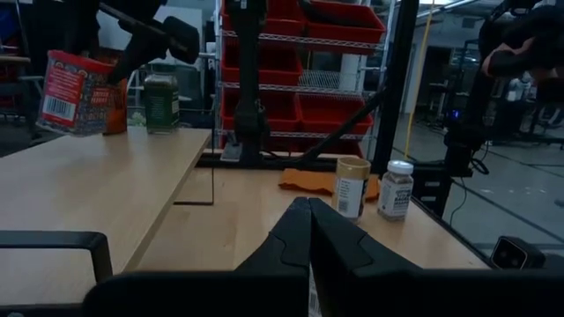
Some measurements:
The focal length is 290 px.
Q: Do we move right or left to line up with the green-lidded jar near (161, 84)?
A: left
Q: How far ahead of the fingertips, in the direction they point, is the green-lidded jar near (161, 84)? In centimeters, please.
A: 34.4 centimeters
